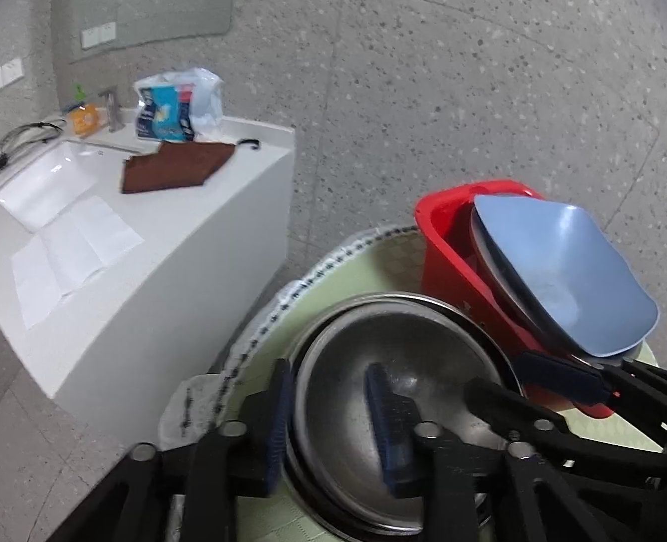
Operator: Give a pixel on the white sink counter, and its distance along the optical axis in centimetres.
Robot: column 186, row 262, 45.8 centimetres
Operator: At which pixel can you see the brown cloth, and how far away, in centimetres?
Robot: column 176, row 166, 52.6 centimetres
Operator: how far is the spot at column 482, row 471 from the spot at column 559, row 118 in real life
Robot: Approximately 55.6 centimetres
